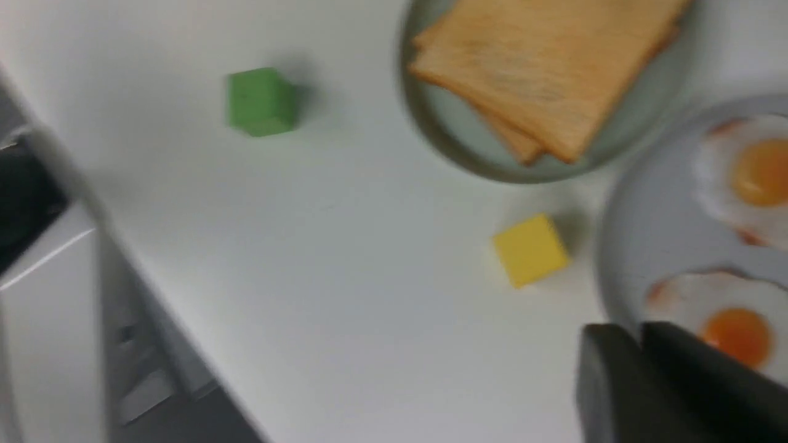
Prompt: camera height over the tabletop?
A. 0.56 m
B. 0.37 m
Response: B

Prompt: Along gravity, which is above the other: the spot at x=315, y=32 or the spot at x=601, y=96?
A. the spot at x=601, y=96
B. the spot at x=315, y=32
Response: A

